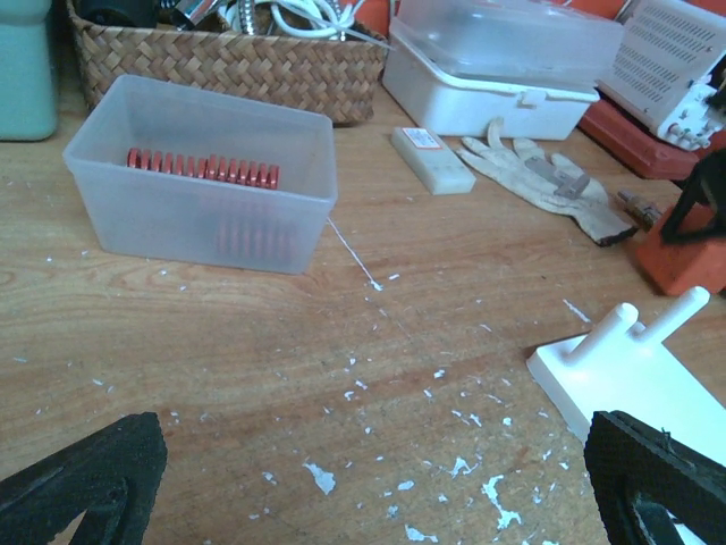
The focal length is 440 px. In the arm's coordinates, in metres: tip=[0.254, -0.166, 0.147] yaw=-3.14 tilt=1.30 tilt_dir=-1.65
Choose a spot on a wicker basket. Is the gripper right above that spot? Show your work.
Wicker basket: pixel (323, 76)
Where the gripper would land: below the image
Error right in the image ≈ -0.034 m
Error up in the image ≈ 0.379 m
Image right, in the arm's axes = (cos(yaw), sin(yaw)) = (cos(-3.14), sin(-3.14)) = (-1.000, -0.002)
Image up, in the arm's axes = (-sin(yaw), cos(yaw)) = (0.002, -1.000)
Move = error right × image right + error up × image up = -0.034 × (-1.000, -0.002) + 0.379 × (0.002, -1.000) = (0.035, -0.379) m
New position = tip + move = (0.254, -0.166) + (0.035, -0.379) = (0.289, -0.545) m
Distance to move = √(0.035² + (-0.379)²) = 0.381 m
Lined up (within 0.02 m)? 0.381 ≥ 0.02, so no
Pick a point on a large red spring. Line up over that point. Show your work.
Large red spring: pixel (243, 173)
Where the gripper would land: below the image
Error right in the image ≈ -0.075 m
Error up in the image ≈ 0.242 m
Image right, in the arm's axes = (cos(yaw), sin(yaw)) = (cos(-3.14), sin(-3.14)) = (-1.000, -0.002)
Image up, in the arm's axes = (-sin(yaw), cos(yaw)) = (0.002, -1.000)
Move = error right × image right + error up × image up = -0.075 × (-1.000, -0.002) + 0.242 × (0.002, -1.000) = (0.075, -0.242) m
New position = tip + move = (0.254, -0.166) + (0.075, -0.242) = (0.329, -0.408) m
Distance to move = √(0.075² + (-0.242)²) = 0.253 m
Lined up to begin with (within 0.02 m)? 0.253 ≥ 0.02, so no
